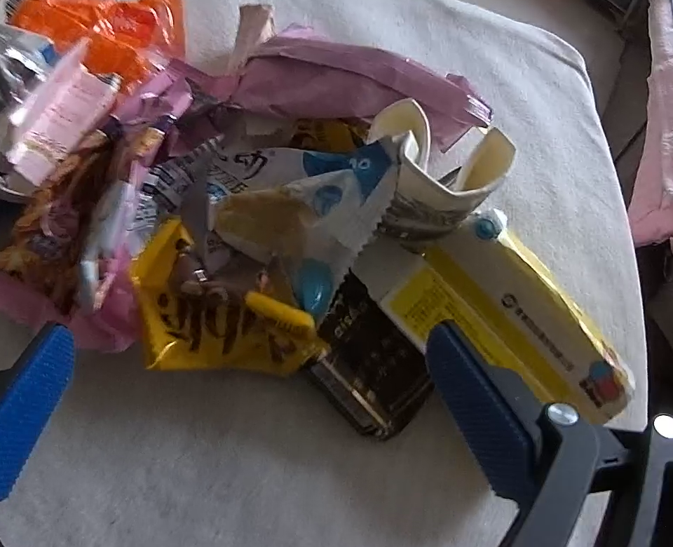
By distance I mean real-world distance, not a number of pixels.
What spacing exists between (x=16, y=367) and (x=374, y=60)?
0.583 feet

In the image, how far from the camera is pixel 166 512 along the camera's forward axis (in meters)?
0.141

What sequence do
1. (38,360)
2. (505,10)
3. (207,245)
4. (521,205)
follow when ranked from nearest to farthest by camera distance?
(38,360), (207,245), (521,205), (505,10)

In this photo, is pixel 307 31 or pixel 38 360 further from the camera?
pixel 307 31

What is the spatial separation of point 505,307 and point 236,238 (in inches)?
4.31

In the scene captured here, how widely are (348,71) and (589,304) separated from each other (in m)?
0.193

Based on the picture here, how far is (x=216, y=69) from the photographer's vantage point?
23.8 cm

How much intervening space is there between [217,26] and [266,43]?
11.1cm

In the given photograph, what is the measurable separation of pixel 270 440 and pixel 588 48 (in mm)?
1828

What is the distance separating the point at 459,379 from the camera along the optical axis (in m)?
0.098

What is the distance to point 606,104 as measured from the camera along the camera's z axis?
1152 mm

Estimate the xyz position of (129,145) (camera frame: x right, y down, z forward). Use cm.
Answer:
(-7.5, -4.6, 14.0)

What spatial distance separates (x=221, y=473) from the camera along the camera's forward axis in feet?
0.503

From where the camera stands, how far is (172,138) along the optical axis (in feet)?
0.528

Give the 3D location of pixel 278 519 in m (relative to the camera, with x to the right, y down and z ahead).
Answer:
(-0.018, 0.099, 0.151)

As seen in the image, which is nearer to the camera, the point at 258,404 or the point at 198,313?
the point at 198,313

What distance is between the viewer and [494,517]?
168mm

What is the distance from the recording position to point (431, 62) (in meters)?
0.291

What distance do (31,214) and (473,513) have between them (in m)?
0.224

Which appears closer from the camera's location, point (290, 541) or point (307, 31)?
point (290, 541)

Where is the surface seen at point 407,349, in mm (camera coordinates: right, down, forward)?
(30, 31, 174)

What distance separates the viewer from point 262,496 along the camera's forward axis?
0.503 feet

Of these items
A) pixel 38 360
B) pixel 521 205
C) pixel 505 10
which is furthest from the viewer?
pixel 505 10
